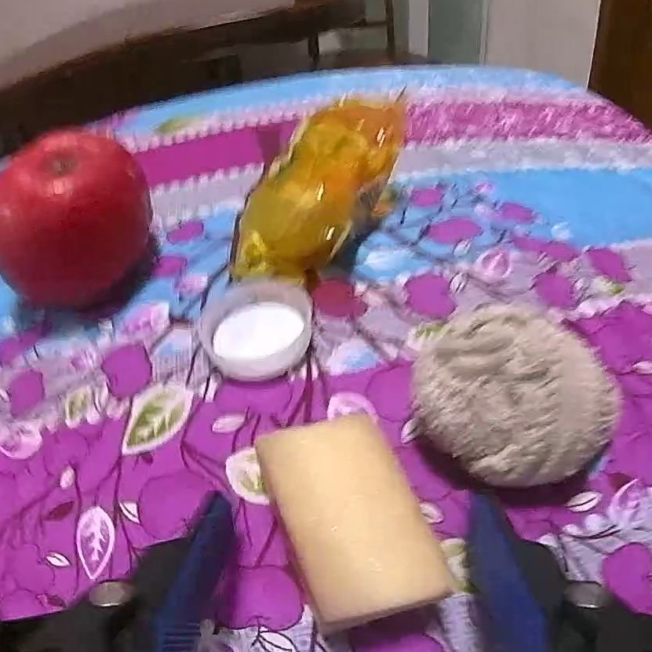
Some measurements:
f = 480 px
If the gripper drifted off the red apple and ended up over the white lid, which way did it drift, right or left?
Right
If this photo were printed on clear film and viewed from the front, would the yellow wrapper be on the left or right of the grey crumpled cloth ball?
Left
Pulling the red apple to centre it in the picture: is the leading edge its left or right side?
Right
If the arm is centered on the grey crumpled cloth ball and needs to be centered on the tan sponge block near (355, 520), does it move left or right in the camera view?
Left
